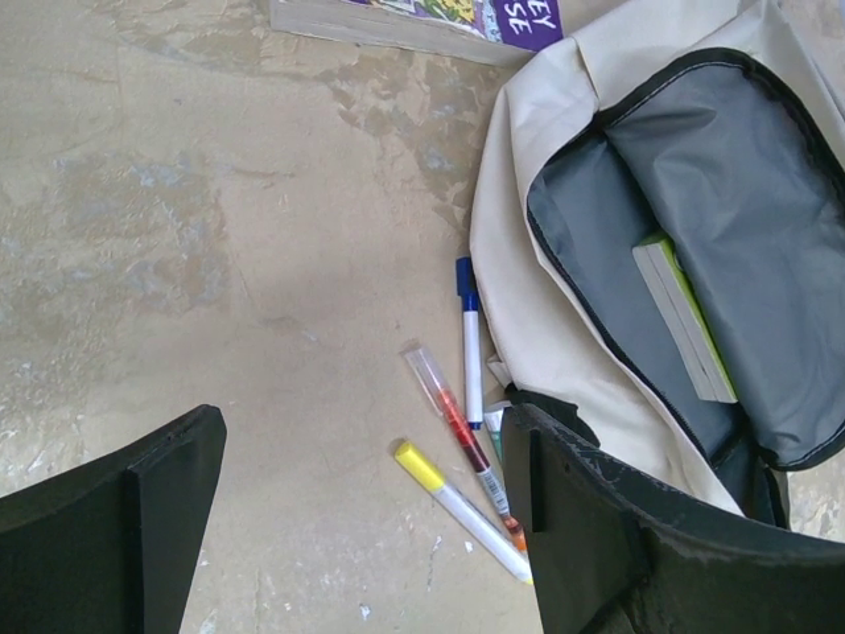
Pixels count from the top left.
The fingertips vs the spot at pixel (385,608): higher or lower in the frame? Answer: higher
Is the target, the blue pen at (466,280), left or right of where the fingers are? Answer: right
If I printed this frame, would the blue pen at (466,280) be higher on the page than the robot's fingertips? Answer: yes
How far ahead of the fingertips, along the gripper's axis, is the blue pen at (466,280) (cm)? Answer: 17.1 cm
